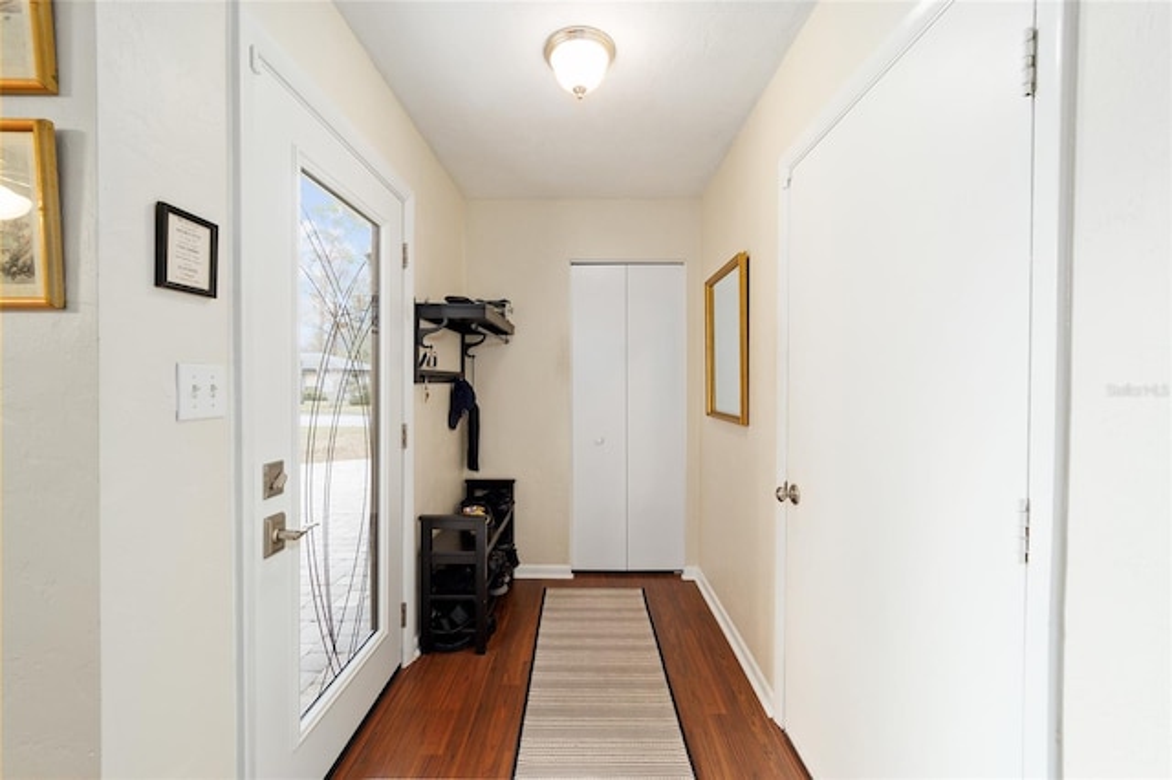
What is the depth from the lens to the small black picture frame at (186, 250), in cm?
99.6
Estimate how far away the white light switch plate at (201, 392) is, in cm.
103.6
